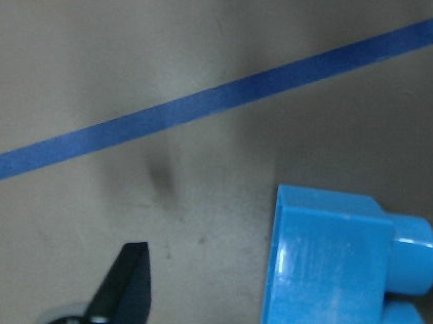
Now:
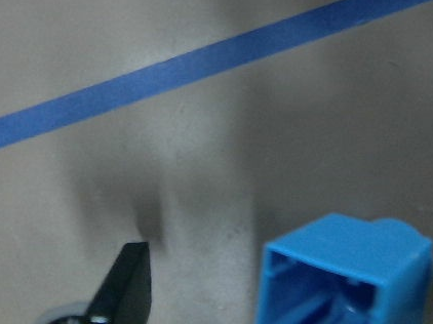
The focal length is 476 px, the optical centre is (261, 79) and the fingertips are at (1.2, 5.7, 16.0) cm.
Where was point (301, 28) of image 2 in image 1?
[331, 62]
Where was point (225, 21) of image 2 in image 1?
[265, 55]
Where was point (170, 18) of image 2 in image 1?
[219, 53]
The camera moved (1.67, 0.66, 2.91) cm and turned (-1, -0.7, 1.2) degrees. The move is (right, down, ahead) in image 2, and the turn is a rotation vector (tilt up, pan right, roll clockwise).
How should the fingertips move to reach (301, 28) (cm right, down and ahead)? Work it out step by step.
Same point in image 1: (331, 62)
Lens distortion: small
Corrected for the turn = (331, 62) rotated by (1, 0.7, -1.2) degrees = (337, 52)
Shift in x = 337 − 301 = 36 px
Pixels from centre = 337 − 261 = 76 px
Depth = (focal length × move right − pixels from centre × move ahead) / shift = (476 × 1.67 − 76 × 2.91) / 36 = (794.92 − 221.16) / 36 = 573.76 / 36 = 15.9 cm
Right of the camera = (x − centre x) × depth / focal length = (301 − 261) × 15.9 / 476 = 1.3 cm
Down from the camera = (y − centre y) × depth / focal length = (28 − 79) × 15.9 / 476 = -1.7 cm
From the fingertips = (right, down, depth) − fingertips = (1.3, -1.7, 15.9) − (1.2, 5.7, 16.0) = (0.1, -7.4, -0.1) cm
Between the fingers? no
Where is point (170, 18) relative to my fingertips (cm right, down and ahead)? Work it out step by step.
Same point in image 1: (219, 53)
Lens distortion: small
Corrected for the turn = (219, 53) rotated by (1, 0.7, -1.2) degrees = (224, 46)
Shift in x = 224 − 170 = 54 px
Pixels from centre = 224 − 261 = -37 px
Depth = (focal length × move right − pixels from centre × move ahead) / shift = (476 × 1.67 − (-37) × 2.91) / 54 = (794.92 − (-107.67)) / 54 = 902.59 / 54 = 16.7 cm
Right of the camera = (x − centre x) × depth / focal length = (170 − 261) × 16.7 / 476 = -3.2 cm
Down from the camera = (y − centre y) × depth / focal length = (18 − 79) × 16.7 / 476 = -2.1 cm
From the fingertips = (right, down, depth) − fingertips = (-3.2, -2.1, 16.7) − (1.2, 5.7, 16.0) = (-4.4, -7.8, 0.7) cm
Between the fingers? no
